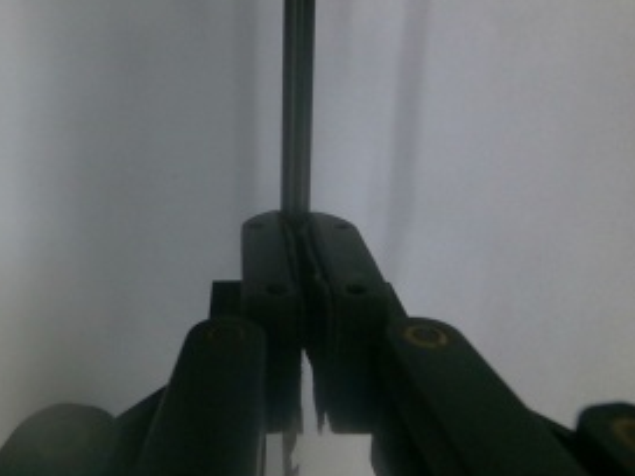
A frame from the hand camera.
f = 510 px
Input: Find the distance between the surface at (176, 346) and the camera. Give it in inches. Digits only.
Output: 6
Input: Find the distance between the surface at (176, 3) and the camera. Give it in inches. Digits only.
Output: 6
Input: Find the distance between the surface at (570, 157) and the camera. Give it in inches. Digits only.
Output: 6
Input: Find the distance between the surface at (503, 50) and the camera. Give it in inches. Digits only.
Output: 6
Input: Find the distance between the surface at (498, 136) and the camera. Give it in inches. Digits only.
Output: 6
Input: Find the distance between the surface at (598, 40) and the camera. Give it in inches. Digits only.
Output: 6
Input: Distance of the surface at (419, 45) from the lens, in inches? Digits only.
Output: 6
